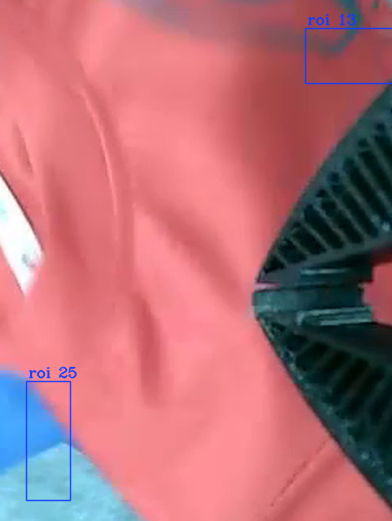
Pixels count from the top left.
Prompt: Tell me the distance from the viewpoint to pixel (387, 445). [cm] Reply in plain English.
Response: About 9.5 centimeters.

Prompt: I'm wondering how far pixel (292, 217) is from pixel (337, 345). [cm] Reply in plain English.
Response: Close to 2.1 centimeters.

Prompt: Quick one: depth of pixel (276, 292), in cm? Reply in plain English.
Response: Its depth is about 12.9 centimeters.

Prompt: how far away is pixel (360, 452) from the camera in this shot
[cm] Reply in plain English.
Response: I'd say 9.9 centimeters.

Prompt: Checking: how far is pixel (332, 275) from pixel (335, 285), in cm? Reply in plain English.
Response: About 0.5 centimeters.

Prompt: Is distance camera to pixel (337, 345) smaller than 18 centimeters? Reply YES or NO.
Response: YES

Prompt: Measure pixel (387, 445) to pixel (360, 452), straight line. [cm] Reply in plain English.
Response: Looks like 0.5 centimeters.

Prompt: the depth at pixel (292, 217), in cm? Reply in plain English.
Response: 11.6 centimeters from the camera.

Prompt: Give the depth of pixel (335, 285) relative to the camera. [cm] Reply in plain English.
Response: About 12.3 centimeters.

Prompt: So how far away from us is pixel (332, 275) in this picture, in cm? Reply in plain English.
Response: Approximately 11.9 centimeters.

